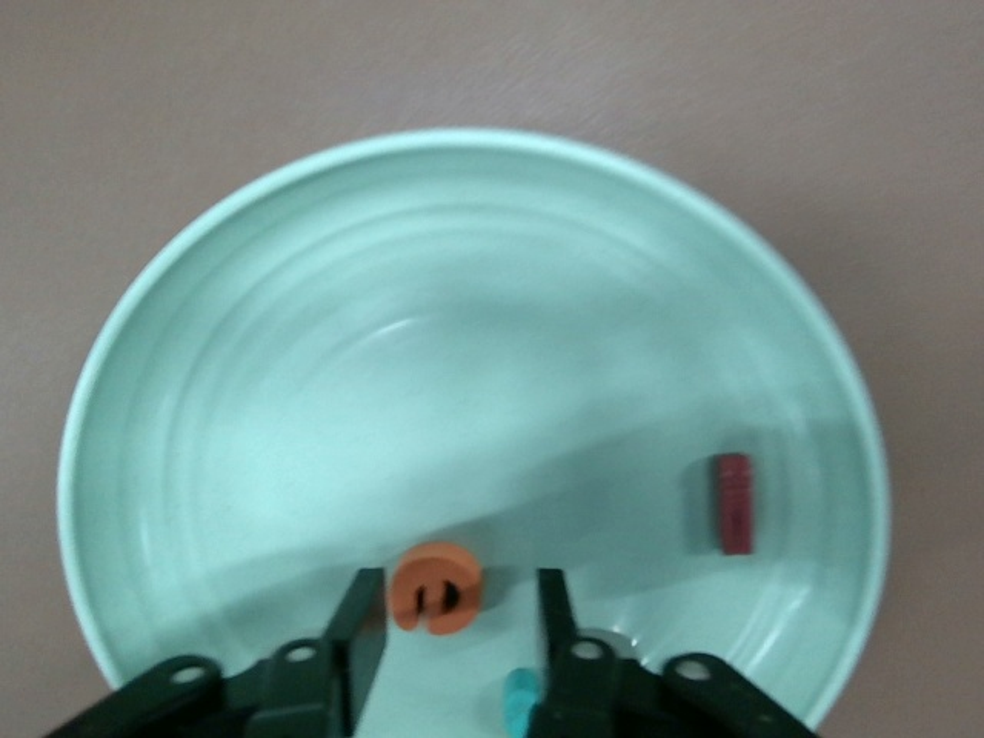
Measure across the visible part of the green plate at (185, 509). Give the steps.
True size ≈ 18.8 cm
Edge pixels: (63, 434), (880, 434)
Size in pixels = 880 - 63 = 817 px
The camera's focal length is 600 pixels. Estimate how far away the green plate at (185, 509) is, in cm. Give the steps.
Depth = focal length * true size / size in pixels = 600 * 18.8 / 817 = 13.8 cm
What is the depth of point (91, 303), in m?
0.15
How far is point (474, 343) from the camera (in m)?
0.15
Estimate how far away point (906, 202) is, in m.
0.15
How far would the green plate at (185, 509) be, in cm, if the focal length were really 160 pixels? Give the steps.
Depth = focal length * true size / size in pixels = 160 * 18.8 / 817 = 3.7 cm
